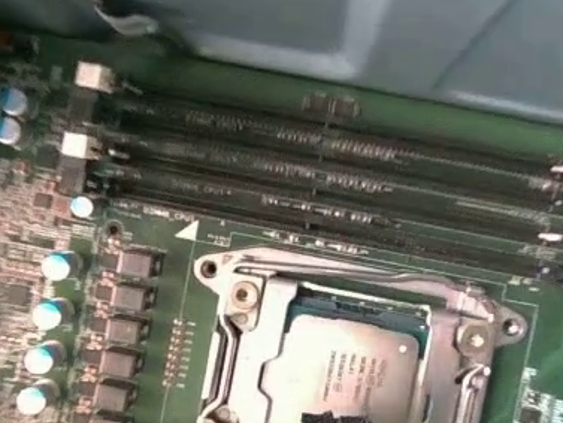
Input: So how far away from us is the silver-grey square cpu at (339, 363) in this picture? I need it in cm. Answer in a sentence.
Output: The distance between the lens and the silver-grey square cpu at (339, 363) is 17.7 cm.
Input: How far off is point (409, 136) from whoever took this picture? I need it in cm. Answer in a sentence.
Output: Point (409, 136) appears at a camera distance of 18.2 cm.
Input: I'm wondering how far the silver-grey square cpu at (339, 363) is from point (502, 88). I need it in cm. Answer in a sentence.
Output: The estimated distance from the silver-grey square cpu at (339, 363) to point (502, 88) is 9.2 cm.
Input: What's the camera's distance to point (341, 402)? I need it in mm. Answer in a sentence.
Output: From where the picture was taken, point (341, 402) is about 177 mm away.
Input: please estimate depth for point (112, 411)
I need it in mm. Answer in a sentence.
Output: In this image, the depth of point (112, 411) is roughly 187 mm.
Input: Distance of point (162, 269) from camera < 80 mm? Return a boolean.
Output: False
